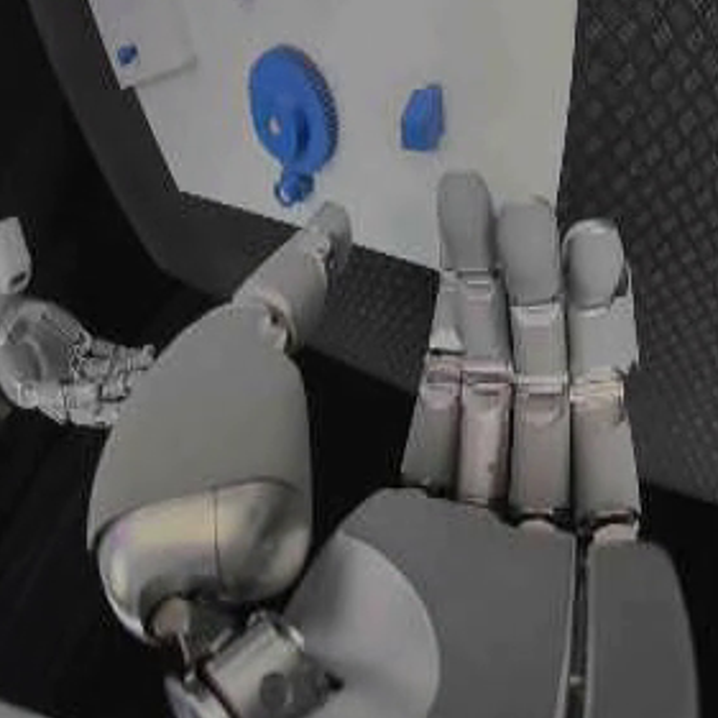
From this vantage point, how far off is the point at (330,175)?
19.3 centimetres
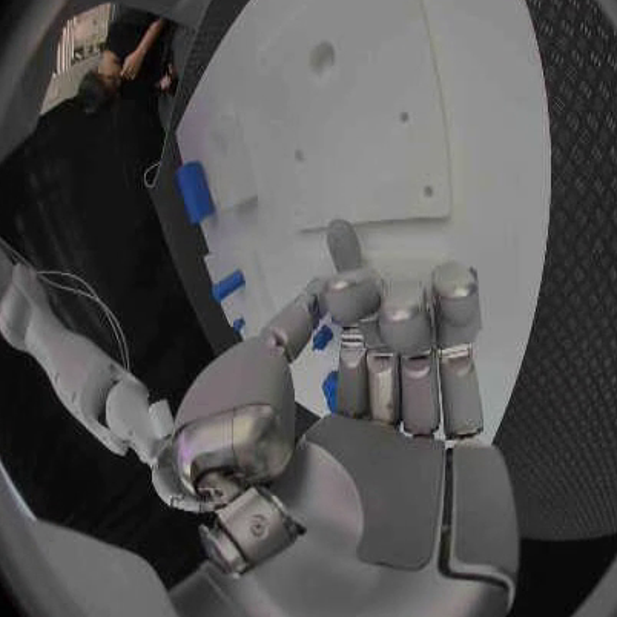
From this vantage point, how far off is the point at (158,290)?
58.4 centimetres
